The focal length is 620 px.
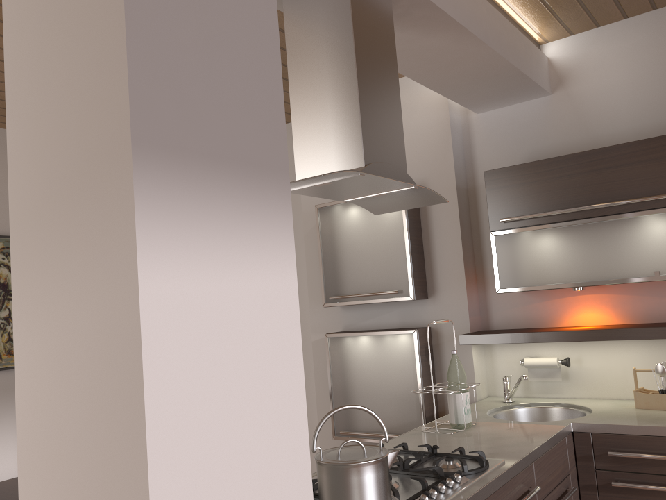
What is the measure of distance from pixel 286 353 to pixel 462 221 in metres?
2.20

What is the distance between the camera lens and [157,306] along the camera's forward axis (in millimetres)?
1006

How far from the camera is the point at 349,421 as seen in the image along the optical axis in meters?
3.43

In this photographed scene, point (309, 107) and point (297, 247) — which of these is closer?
point (309, 107)

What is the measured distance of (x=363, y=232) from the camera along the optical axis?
3409mm

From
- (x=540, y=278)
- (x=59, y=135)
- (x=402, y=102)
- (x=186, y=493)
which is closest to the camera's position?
(x=186, y=493)

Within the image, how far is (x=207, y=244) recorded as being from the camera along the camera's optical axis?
3.64 ft

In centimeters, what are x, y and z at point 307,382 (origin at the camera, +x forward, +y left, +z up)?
(400, 16, -86)

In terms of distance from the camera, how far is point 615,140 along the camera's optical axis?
116 inches

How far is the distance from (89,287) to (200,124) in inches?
13.8

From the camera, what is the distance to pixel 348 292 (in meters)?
3.46

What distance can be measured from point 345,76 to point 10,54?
0.87m

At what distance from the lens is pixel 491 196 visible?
9.76 feet

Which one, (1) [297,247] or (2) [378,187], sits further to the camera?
(1) [297,247]

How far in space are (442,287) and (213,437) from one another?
2366 millimetres

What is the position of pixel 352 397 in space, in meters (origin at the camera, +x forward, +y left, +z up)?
(3.42, -0.11, -0.82)

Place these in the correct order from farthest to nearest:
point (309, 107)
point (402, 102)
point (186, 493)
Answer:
1. point (402, 102)
2. point (309, 107)
3. point (186, 493)

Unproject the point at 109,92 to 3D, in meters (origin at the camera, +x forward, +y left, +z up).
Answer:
(1.04, 0.38, 0.27)

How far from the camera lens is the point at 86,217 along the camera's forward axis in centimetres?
107

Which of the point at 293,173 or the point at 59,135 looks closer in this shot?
the point at 59,135

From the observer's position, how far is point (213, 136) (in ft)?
3.79

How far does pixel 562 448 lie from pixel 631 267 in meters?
0.83

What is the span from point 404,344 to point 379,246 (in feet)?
1.78
